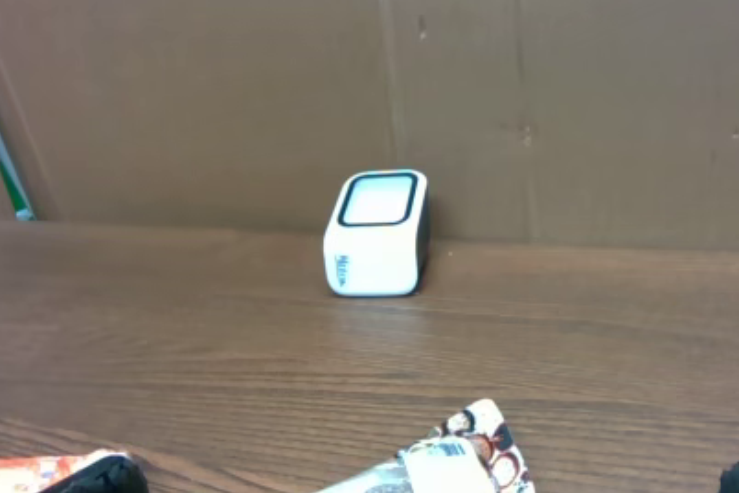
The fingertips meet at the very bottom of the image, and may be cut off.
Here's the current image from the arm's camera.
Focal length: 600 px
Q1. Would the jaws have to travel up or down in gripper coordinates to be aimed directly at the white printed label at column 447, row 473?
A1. The gripper should go down.

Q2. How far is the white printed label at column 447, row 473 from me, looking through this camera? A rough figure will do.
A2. Roughly 31 centimetres from the viewpoint.

